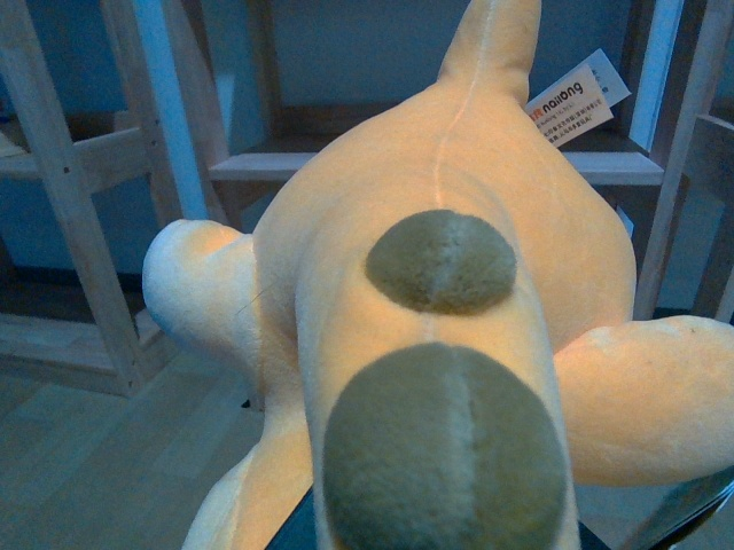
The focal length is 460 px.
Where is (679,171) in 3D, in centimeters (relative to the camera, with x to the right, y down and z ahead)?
(38.6, -13.5, 55.9)

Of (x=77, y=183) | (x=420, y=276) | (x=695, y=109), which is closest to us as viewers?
(x=420, y=276)

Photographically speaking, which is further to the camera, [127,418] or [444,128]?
[127,418]

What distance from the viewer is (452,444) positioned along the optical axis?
0.171 feet

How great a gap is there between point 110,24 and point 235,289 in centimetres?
88.1

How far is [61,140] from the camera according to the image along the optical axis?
2.496 ft

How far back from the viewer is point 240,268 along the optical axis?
13.2cm

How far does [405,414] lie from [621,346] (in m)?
0.081

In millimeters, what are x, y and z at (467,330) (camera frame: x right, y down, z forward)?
(14, 7, 63)

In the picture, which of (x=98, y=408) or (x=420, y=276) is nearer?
(x=420, y=276)

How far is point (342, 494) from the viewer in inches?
2.12

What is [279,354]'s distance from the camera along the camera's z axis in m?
0.124

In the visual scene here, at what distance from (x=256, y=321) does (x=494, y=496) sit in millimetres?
89

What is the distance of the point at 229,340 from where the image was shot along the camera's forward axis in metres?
0.132

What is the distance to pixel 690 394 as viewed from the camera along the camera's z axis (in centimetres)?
10.2

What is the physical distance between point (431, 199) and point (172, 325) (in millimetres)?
96

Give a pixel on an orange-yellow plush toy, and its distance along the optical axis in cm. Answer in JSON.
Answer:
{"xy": [459, 332], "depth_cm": 6.3}

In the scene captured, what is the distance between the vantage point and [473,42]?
0.512ft
